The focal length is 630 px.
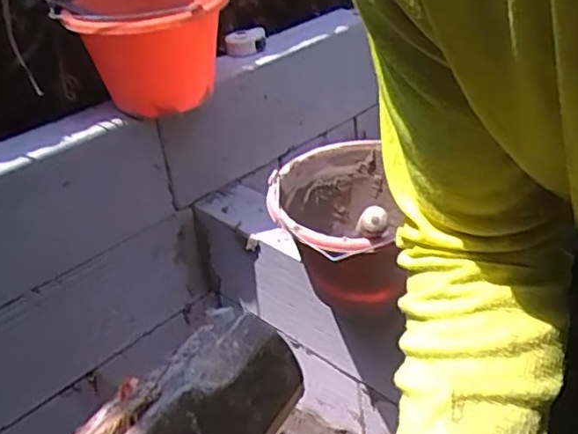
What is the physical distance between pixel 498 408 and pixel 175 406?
190mm

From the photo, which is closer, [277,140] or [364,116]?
[277,140]

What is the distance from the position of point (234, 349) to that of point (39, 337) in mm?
921

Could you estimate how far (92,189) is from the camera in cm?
101.0

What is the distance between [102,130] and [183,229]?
0.242 meters

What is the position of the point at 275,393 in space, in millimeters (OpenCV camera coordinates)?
(-4, 58, 209)

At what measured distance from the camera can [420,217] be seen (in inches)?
14.46

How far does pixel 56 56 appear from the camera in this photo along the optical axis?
1.021m

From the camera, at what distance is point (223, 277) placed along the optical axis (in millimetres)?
1222

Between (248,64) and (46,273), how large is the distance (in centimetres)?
51.4

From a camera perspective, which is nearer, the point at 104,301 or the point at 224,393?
the point at 224,393

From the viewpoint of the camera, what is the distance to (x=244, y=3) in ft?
4.201

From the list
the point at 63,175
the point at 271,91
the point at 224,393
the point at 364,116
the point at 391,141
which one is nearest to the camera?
the point at 224,393

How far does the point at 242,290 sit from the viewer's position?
1.209 metres

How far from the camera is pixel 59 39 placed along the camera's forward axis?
3.401ft

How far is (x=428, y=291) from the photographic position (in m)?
0.359

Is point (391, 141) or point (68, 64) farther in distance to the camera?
point (68, 64)

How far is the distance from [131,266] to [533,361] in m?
0.859

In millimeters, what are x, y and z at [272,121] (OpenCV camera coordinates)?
(-33, -188, 1233)

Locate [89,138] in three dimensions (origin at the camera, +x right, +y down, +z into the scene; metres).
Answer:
(-0.315, -0.123, 0.996)

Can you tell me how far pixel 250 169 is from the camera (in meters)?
1.229

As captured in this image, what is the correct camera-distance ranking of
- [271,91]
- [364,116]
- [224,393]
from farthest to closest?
[364,116], [271,91], [224,393]

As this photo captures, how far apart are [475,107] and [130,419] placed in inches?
7.90
